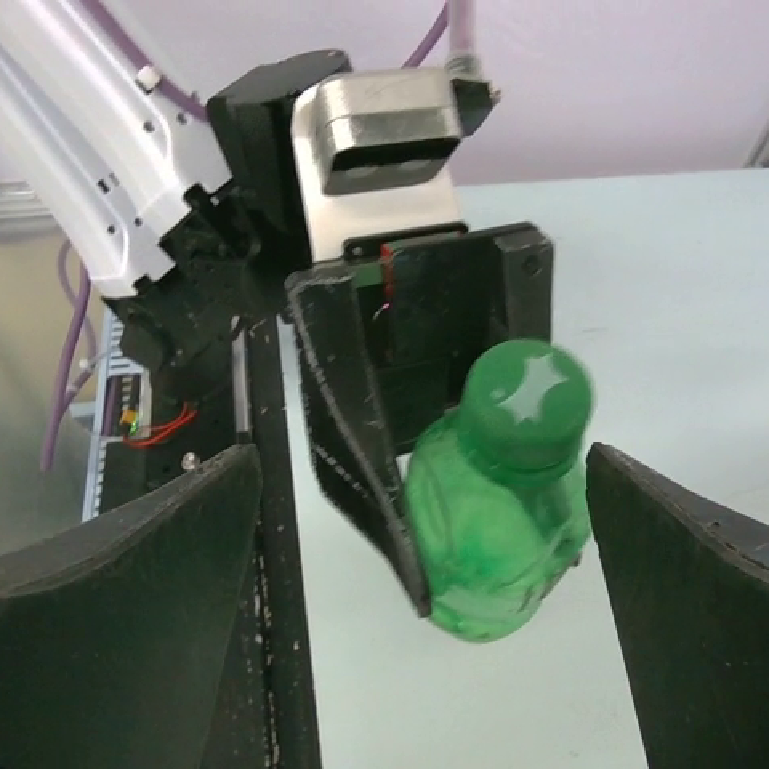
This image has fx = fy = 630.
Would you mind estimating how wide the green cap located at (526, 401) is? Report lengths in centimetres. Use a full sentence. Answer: The green cap located at (526, 401) is approximately 2.9 cm in width.
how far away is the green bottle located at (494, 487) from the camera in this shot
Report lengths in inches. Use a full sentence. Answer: The green bottle located at (494, 487) has a depth from the camera of 6.4 in.
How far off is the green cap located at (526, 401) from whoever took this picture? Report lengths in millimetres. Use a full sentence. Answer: The estimated depth of the green cap located at (526, 401) from the camera is 142 mm.
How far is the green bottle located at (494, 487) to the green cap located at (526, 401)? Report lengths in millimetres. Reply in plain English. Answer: Straight-line distance, the green bottle located at (494, 487) to the green cap located at (526, 401): 31 mm.
